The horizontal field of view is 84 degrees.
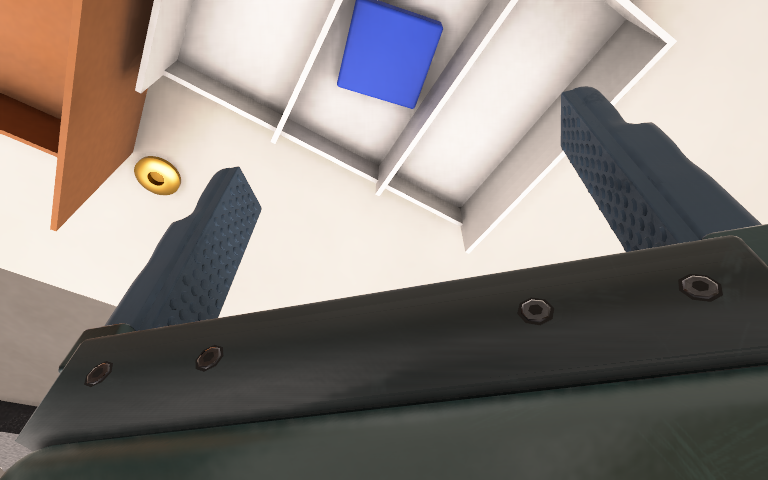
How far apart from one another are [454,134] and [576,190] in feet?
0.349

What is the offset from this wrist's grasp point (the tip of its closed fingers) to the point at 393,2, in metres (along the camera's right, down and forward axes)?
(0.001, -0.102, 0.087)

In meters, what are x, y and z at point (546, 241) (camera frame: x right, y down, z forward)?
(0.134, 0.001, 0.349)

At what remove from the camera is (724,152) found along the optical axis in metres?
0.295

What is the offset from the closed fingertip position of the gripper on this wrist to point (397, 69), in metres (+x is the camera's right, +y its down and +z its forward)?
(0.004, -0.070, 0.098)

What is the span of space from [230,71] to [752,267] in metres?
0.274

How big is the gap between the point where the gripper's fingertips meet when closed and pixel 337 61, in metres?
0.137

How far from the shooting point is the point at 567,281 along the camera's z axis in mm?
61

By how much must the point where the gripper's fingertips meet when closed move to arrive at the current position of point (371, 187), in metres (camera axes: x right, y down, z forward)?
(-0.014, -0.010, 0.169)

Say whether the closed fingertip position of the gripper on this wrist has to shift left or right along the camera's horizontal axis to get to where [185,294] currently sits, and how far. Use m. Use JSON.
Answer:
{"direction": "left", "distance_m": 0.056}

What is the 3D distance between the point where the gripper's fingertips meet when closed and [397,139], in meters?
0.144

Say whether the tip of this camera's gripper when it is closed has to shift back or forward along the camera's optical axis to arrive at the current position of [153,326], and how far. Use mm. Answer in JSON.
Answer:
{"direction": "back", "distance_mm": 51}

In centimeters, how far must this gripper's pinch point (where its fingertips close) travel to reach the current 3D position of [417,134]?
10.9

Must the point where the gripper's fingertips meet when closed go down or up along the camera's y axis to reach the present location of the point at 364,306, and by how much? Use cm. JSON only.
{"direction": "down", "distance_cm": 4.0}

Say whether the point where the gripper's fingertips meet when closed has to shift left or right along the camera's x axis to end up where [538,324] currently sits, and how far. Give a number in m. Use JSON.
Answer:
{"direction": "right", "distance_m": 0.017}

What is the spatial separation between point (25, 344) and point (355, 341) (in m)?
2.313

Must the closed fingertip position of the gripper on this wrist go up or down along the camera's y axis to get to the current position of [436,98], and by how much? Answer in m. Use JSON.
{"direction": "up", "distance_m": 0.053}

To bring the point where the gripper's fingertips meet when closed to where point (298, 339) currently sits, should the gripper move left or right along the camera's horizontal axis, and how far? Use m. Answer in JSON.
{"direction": "left", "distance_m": 0.017}

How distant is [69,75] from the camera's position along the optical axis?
179 mm

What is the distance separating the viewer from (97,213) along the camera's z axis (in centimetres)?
33.9
